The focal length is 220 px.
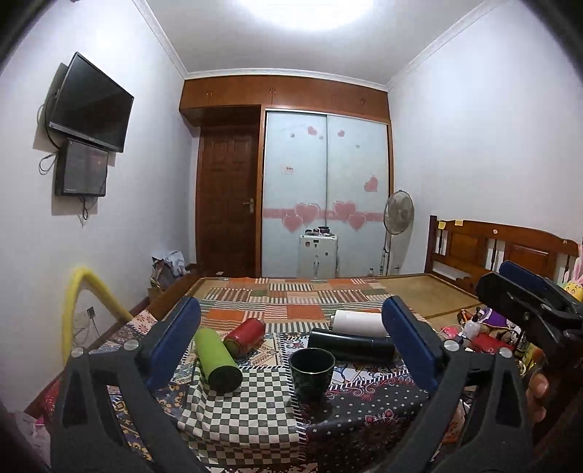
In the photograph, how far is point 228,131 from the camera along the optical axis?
9.304ft

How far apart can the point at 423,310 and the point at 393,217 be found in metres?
1.107

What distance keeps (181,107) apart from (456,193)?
296.3cm

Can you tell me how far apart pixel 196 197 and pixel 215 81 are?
62.56 inches

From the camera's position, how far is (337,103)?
89.63 inches

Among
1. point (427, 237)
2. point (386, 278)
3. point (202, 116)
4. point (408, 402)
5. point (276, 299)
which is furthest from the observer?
point (202, 116)

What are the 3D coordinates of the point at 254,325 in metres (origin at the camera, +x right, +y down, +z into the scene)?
(-0.090, 0.220, 0.502)

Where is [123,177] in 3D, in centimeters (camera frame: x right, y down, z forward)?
(-127.4, -43.2, 130.2)

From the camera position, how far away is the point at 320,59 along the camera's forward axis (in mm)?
1871

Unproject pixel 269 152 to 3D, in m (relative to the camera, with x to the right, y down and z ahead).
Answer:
(-0.248, -0.901, 2.336)

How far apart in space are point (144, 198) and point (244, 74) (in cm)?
179.7

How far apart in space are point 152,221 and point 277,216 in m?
1.317

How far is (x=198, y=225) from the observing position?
9.665 feet

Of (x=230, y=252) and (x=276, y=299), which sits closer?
(x=276, y=299)

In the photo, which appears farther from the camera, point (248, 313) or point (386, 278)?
point (386, 278)

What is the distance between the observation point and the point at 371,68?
191.8 cm

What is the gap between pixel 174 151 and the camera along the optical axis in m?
2.235

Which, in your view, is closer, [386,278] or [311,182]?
[386,278]

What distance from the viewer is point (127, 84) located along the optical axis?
1043 millimetres

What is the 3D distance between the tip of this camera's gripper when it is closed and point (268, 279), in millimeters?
1505

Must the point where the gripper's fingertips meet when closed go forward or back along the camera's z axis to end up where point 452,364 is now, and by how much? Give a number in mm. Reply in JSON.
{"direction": "back", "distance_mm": 78}

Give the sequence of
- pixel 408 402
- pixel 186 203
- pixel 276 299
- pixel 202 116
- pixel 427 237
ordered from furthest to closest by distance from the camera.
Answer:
pixel 186 203 > pixel 202 116 > pixel 427 237 > pixel 276 299 > pixel 408 402

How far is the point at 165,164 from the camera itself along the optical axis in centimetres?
203.6

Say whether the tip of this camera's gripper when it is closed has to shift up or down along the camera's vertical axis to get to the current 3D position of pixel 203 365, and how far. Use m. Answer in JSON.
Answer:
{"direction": "down", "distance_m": 0.206}

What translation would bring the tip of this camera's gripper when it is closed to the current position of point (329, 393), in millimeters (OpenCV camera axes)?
(69, 253, 195)

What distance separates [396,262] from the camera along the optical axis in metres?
2.332

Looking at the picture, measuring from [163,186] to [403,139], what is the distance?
2.661 m
